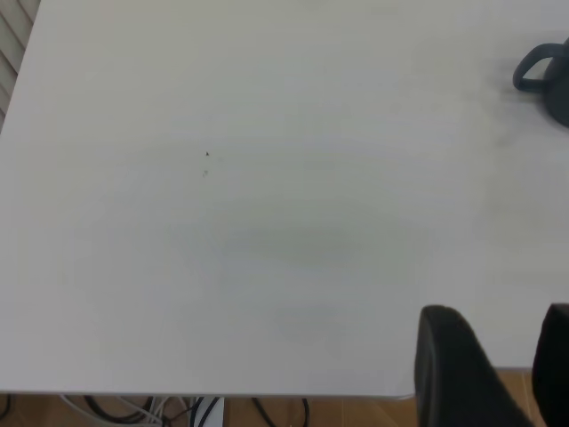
Q1. So which is further, the surface at (169, 80) or the surface at (542, 267)?
A1. The surface at (169, 80).

Q2. Less than 1200 mm between the lens and the cup @ (548, 80)? Answer yes or no.
A2. Yes.

Q3. How far away from the viewer does the surface at (236, 393) sit?
A3. 448 mm.

Q4. depth of the surface at (174, 378)
A4. 456 mm.

Q5. Please estimate how far the cup @ (548, 80) lies from the surface at (169, 80).
A5. 398 mm.

Q6. What's the straight distance from the surface at (542, 267) over to the surface at (252, 294)?
A6. 260 mm.

Q7. How far off is the surface at (283, 106) from whoever took this picture?
A7. 583 mm.

Q8. Straight-line distance, the surface at (236, 393) to the surface at (522, 16)?
A8. 521 mm.

